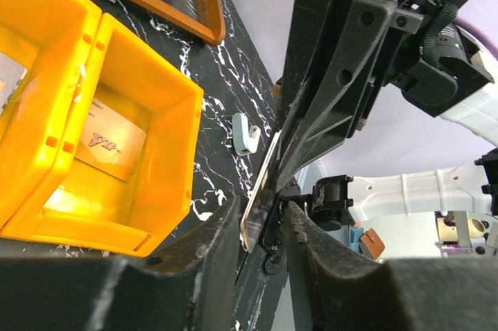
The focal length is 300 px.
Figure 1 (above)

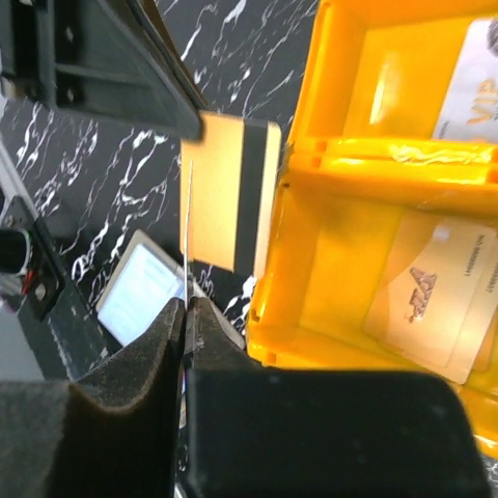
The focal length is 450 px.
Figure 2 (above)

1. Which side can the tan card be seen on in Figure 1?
left
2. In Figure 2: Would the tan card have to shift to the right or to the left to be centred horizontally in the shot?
left
